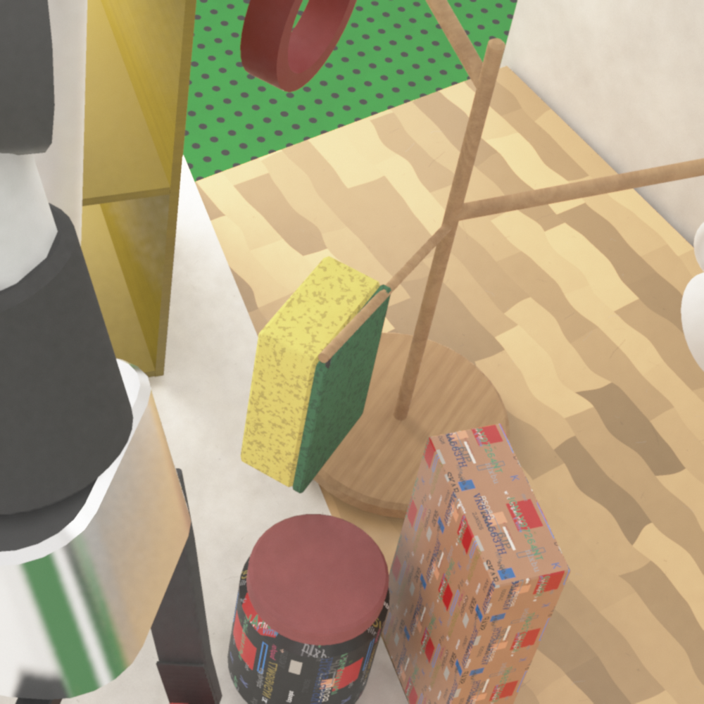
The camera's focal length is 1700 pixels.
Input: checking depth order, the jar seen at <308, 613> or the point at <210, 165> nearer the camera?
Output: jar seen at <308, 613>
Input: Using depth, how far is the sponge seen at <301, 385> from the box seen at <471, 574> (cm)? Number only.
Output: 12.4
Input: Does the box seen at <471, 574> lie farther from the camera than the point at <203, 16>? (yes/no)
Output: No
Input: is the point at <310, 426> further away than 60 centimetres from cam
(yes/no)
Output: Yes
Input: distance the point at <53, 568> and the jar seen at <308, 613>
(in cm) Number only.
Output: 39.3
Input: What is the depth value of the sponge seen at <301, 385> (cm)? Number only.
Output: 84.0
